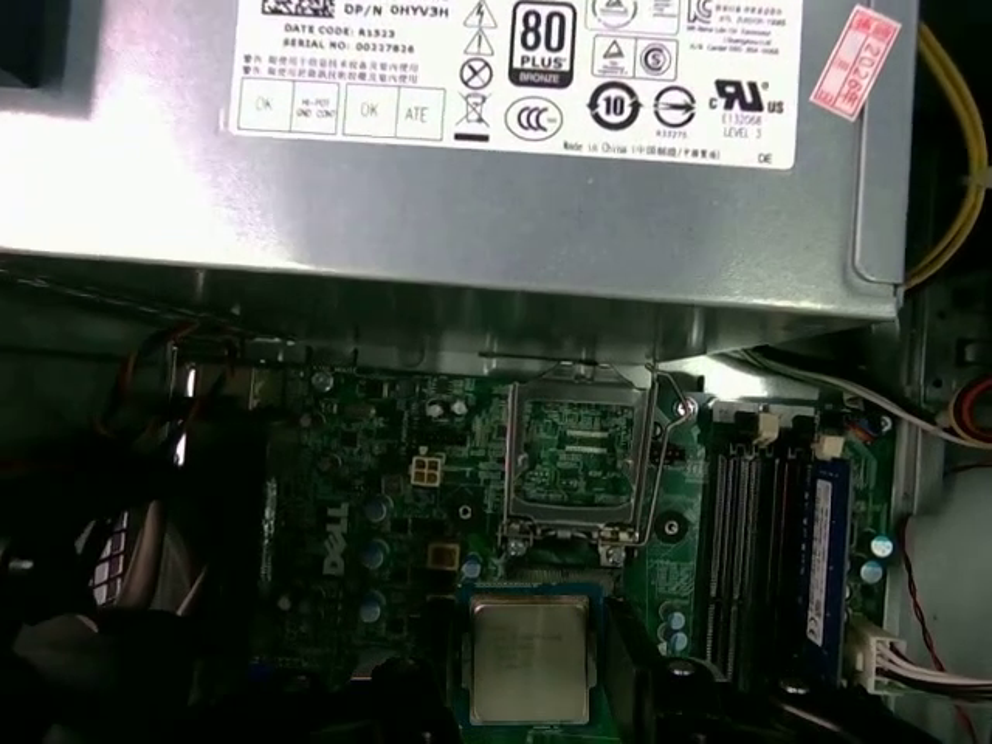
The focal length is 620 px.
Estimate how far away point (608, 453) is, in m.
0.225
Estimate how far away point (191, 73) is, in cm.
8.4
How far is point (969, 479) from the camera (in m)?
0.234
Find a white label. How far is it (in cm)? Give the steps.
Location: (676, 81)
Edges: (233, 84), (797, 84)
Size in the image = 797 - 233 = 564 px
Physical size ≈ 7.8 cm
Depth = focal length * physical size / size in the image = 620 * 7.8 / 564 = 8.6 cm
